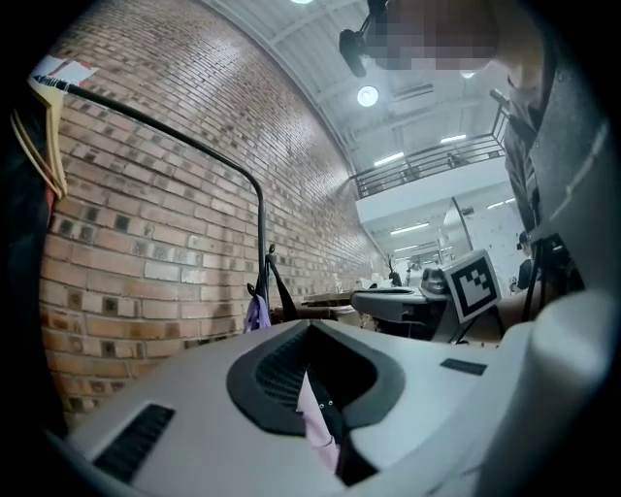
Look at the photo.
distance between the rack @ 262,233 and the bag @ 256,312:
9.9 inches
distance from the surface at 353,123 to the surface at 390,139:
56.7 inches
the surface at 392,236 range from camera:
186.4 inches
